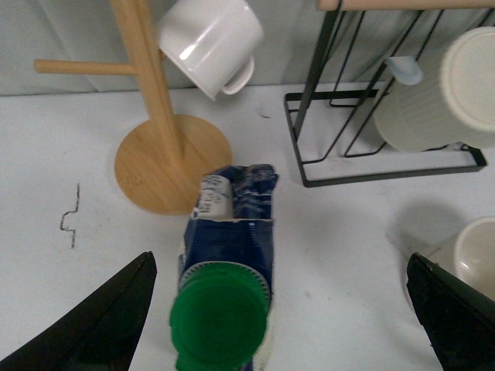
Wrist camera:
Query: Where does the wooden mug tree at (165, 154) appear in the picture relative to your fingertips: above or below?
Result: Above
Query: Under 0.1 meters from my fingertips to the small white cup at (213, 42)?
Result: Nope
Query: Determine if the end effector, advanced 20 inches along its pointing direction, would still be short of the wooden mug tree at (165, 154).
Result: Nope
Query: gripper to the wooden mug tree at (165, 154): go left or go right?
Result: Left
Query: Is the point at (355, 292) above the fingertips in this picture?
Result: Nope
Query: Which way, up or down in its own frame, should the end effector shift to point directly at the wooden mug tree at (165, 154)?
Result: Down
